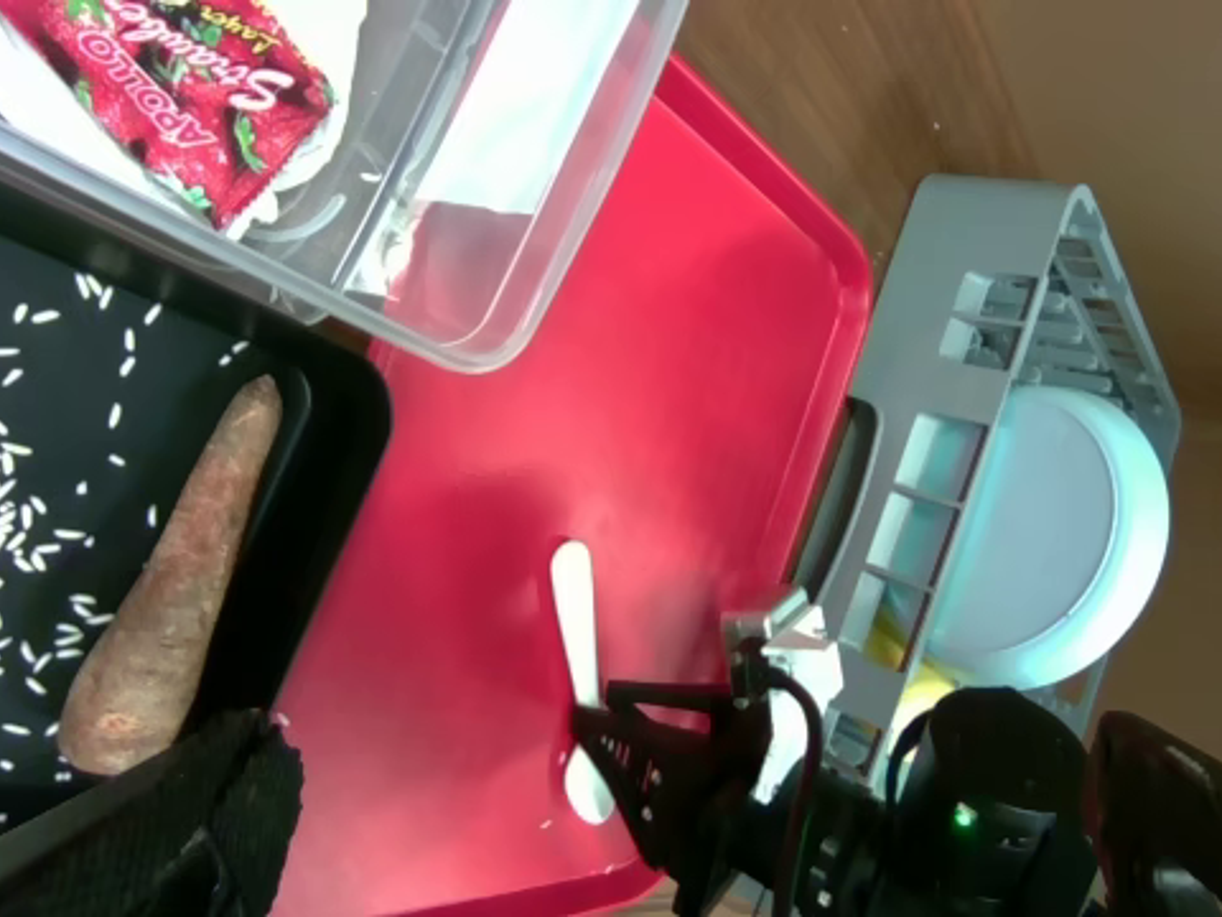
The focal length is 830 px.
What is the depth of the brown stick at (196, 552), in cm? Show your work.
Actual span ≈ 12.4 cm
Edge pixels: (95, 773), (274, 385)
Apparent span = sqrt((274 - 95)^2 + (773 - 385)^2) = 427 px
Distance = focal length * actual span / apparent span = 830 * 12.4 / 427 = 24.1 cm
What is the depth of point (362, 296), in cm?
28.0
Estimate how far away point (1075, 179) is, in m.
0.666
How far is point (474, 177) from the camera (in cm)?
25.5
